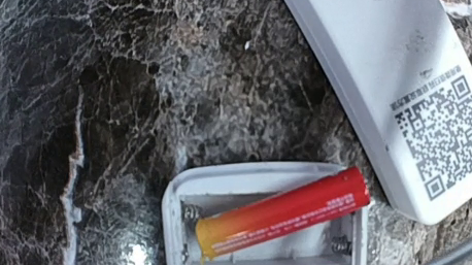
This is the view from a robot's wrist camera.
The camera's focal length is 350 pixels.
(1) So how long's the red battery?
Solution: 44 millimetres or so.
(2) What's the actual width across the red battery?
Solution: Looks like 10 millimetres.
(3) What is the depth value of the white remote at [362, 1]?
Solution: 81 millimetres.
